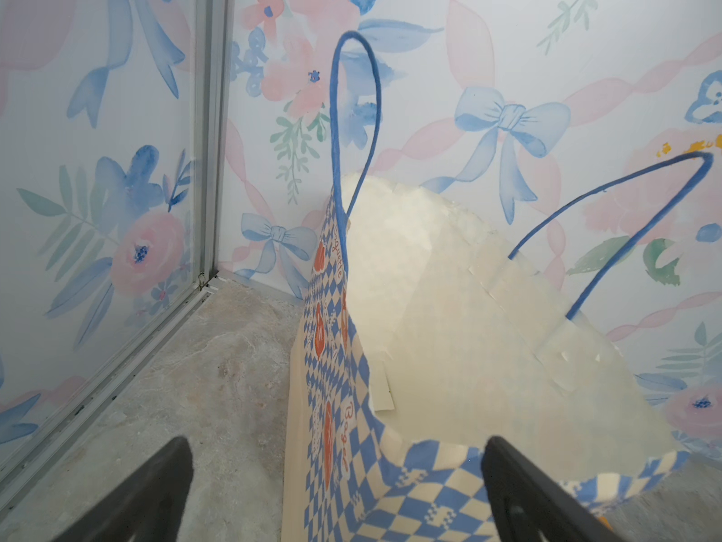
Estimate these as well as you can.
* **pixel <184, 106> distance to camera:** 40.4 cm
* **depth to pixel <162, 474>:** 7.4 cm
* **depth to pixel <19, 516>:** 23.9 cm
